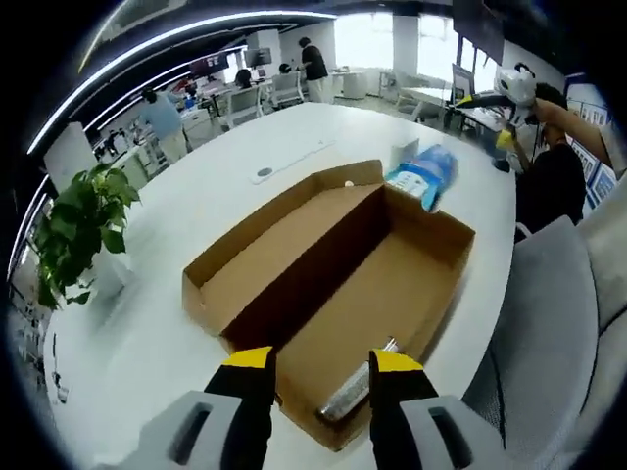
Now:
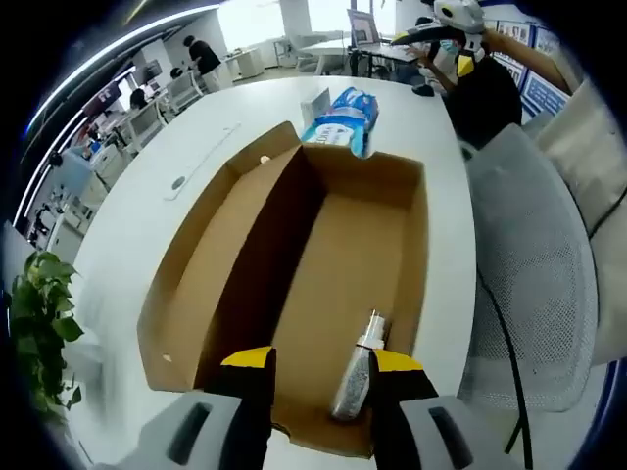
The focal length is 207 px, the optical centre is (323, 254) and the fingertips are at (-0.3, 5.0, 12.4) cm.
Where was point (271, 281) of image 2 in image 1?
[319, 284]
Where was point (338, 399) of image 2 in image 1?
[330, 402]
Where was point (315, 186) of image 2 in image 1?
[383, 222]
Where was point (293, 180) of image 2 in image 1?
[367, 210]
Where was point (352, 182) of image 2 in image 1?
[413, 229]
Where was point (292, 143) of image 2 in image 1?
[376, 180]
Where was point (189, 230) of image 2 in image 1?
[264, 216]
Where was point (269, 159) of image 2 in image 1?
[353, 185]
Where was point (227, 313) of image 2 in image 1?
[270, 295]
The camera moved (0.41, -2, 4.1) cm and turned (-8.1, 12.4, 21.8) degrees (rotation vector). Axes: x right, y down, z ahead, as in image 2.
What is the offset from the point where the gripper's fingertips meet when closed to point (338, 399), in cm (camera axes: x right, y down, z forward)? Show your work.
In image 1: (330, 402)
Lens distortion: too large to triangulate
Depth by eye ≈ 16.2 cm
Right of the camera ≈ 1.5 cm
Down from the camera ≈ 13.9 cm
From the fingertips = (right, down, depth) - fingertips = (1.5, 13.9, 16.2) - (-0.3, 5.0, 12.4) = (1.8, 8.9, 3.8) cm
Would closing now pinch that exact spot? no
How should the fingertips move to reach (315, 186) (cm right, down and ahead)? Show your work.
In image 1: (383, 222)
Lens distortion: small
With the camera's turn undone = (383, 222) rotated by (8.1, -12.4, -21.8) degrees = (317, 181)
Disparity in y = 181 - 186 = -5 px, too small to triangulate
Depth by eye ≈ 28.7 cm
Right of the camera ≈ -1.0 cm
Down from the camera ≈ -9.9 cm
From the fingertips = (right, down, depth) - fingertips = (-1.0, -9.9, 28.7) - (-0.3, 5.0, 12.4) = (-0.7, -14.9, 16.3) cm
Would closing now pinch that exact spot? no
